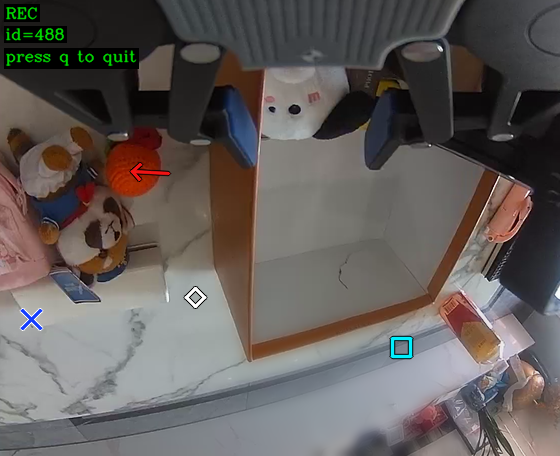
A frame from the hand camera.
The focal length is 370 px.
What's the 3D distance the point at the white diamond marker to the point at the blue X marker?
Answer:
The vector from the point at the white diamond marker to the point at the blue X marker has a length of 19.0 centimeters.
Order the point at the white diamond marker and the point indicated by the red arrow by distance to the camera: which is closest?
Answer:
Looking at the point at the white diamond marker and the point indicated by the red arrow, the camera sits closer to the point indicated by the red arrow.
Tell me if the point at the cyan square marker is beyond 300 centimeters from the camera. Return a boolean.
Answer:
False
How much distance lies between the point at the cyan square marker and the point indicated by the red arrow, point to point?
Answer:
A straight line from the point at the cyan square marker to the point indicated by the red arrow would be 192.0 centimeters long.
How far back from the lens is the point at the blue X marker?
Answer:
The point at the blue X marker is at a depth of 31.1 centimeters.
